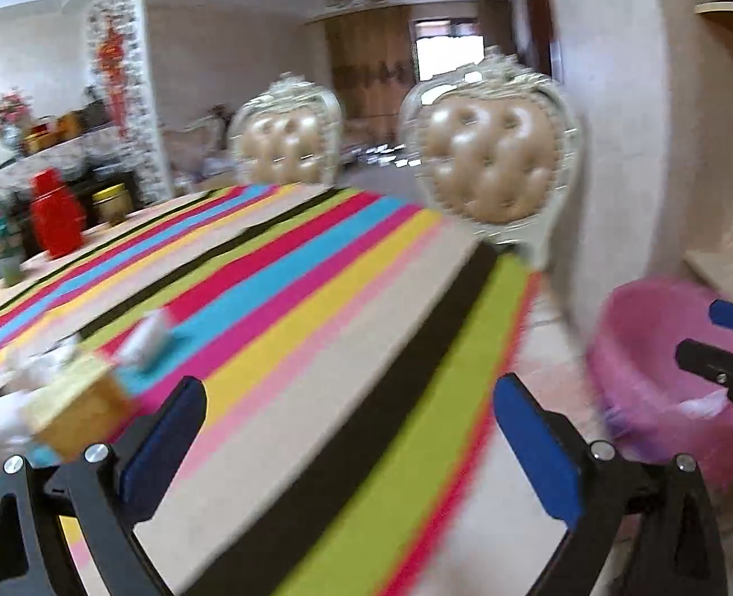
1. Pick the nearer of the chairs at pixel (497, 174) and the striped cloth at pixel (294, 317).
The striped cloth is nearer the lens.
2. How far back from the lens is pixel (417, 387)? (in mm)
It's roughly 253 mm from the lens.
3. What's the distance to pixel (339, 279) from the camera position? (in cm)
40.6 cm or so.
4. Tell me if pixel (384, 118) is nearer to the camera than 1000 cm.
yes
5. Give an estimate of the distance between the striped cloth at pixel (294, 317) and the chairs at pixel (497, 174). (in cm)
Best guess: 77.8 cm.
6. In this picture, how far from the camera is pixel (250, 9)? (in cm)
The depth is 316.2 cm.
